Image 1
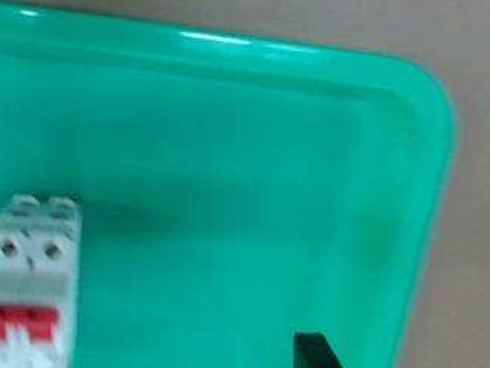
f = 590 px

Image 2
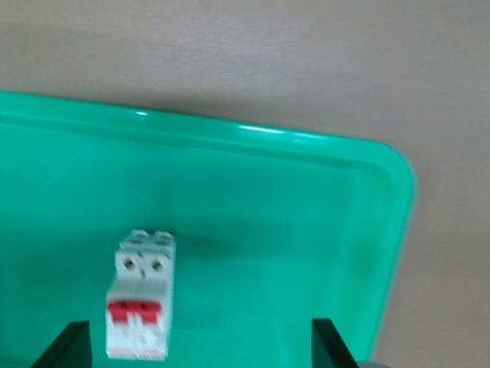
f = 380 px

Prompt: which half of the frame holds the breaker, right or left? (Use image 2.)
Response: left

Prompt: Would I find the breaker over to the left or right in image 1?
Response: left

